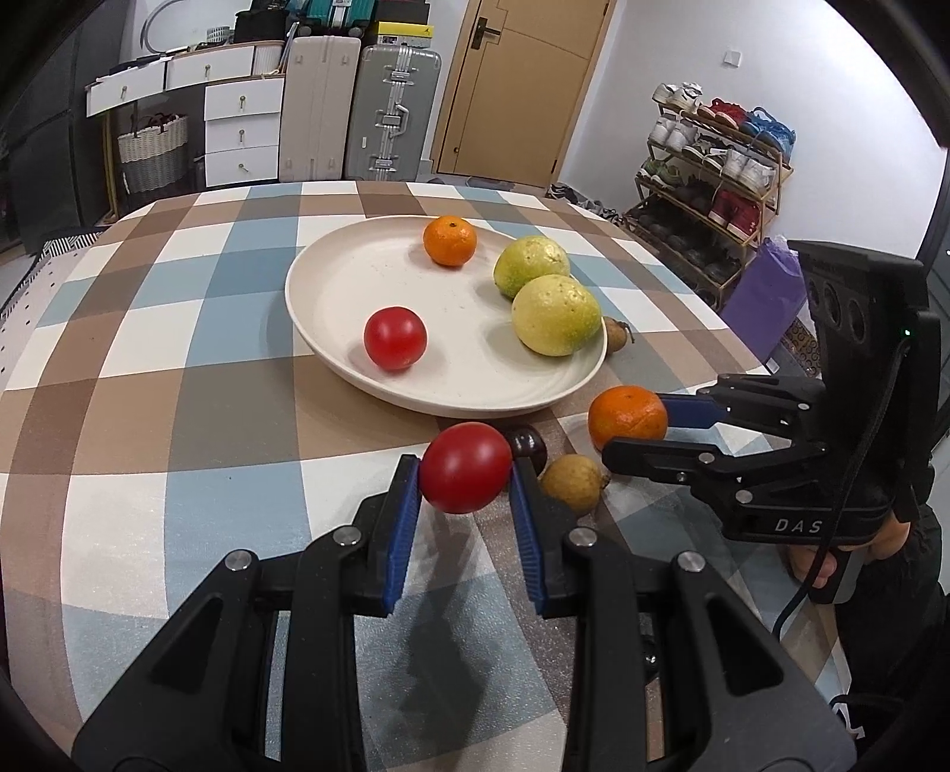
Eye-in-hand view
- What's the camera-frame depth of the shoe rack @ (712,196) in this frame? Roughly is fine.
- 114 centimetres
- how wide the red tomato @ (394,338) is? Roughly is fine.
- 3 centimetres
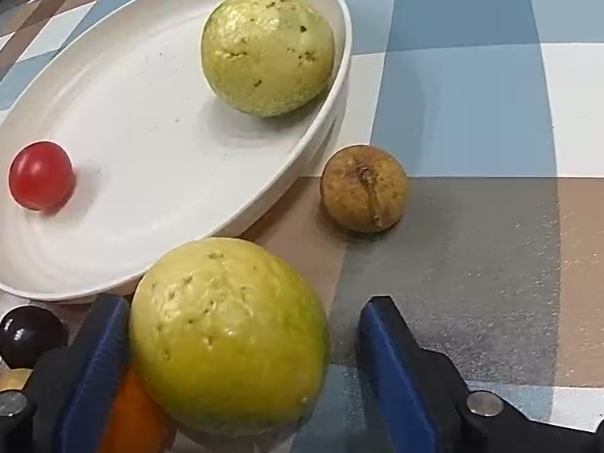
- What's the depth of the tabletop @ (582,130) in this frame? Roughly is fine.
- 12 centimetres
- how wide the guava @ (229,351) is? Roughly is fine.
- 4 centimetres
